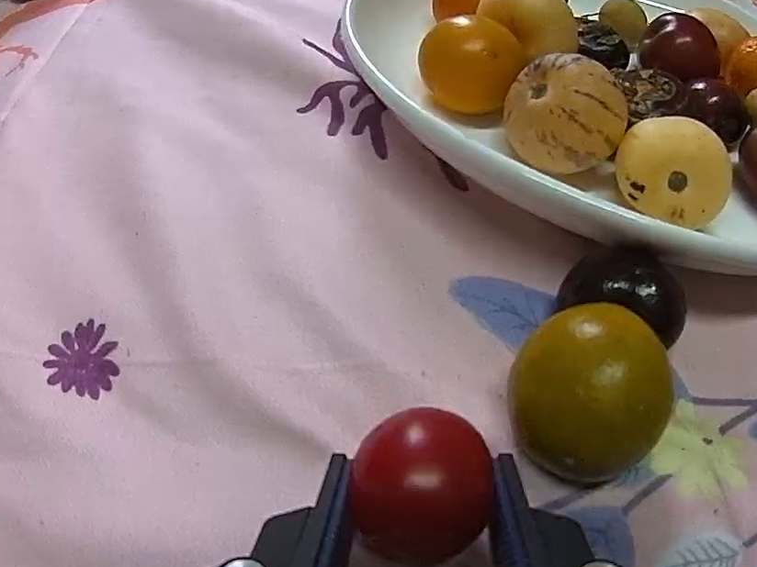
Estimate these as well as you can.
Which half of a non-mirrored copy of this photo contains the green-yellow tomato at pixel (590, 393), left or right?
Right.
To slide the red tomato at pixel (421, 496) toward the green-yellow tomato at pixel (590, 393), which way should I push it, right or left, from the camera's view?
Right.
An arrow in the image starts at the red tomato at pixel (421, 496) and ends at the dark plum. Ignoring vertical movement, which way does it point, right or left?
Right.
